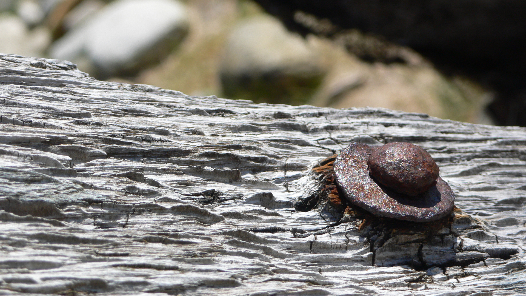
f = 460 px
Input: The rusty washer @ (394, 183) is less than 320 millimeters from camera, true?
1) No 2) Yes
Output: 2
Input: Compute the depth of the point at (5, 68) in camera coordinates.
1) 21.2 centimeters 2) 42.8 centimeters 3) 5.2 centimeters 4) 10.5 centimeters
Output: 1
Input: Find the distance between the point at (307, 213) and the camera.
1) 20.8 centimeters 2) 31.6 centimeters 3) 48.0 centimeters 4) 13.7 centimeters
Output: 1
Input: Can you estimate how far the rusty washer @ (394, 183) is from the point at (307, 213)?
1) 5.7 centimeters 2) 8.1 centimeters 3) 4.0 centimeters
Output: 3
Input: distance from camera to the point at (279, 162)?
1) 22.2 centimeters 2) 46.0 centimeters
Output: 1
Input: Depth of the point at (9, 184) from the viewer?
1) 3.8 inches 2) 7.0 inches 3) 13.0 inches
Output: 2
